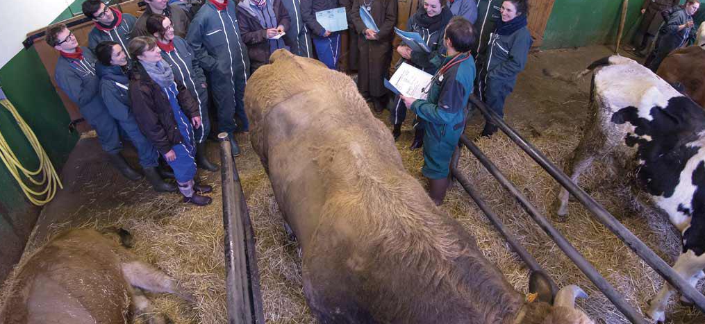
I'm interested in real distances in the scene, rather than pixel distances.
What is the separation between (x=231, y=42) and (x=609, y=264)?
479 cm

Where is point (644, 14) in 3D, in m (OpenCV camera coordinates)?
(6.72, -3.37, 9.18)

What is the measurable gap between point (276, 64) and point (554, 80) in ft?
19.6

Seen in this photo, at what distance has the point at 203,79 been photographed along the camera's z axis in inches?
192

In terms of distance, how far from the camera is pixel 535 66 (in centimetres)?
821

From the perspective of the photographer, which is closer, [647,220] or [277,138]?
[277,138]

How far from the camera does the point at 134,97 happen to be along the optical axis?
382 cm

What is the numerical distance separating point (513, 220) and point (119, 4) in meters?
5.81

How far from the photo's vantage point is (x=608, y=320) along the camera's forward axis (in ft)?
10.8

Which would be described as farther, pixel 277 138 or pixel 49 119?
pixel 49 119

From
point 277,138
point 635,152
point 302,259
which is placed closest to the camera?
point 302,259

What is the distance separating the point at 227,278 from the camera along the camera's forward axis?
7.22 ft

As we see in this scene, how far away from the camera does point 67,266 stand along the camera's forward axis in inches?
126

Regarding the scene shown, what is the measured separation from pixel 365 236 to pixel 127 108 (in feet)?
10.2

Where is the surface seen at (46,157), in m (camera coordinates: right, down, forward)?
(-3.59, -0.04, 4.87)

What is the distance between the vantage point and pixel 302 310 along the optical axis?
3407mm

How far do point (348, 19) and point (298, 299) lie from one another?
4098 millimetres

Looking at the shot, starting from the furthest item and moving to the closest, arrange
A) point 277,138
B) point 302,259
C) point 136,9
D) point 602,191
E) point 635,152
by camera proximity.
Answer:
point 136,9
point 602,191
point 635,152
point 277,138
point 302,259

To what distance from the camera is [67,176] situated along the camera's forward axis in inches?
204

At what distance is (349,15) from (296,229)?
3.78m

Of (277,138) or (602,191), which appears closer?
(277,138)

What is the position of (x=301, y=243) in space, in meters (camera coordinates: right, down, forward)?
(-0.37, 0.61, 3.00)

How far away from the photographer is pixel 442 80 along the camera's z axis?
144 inches
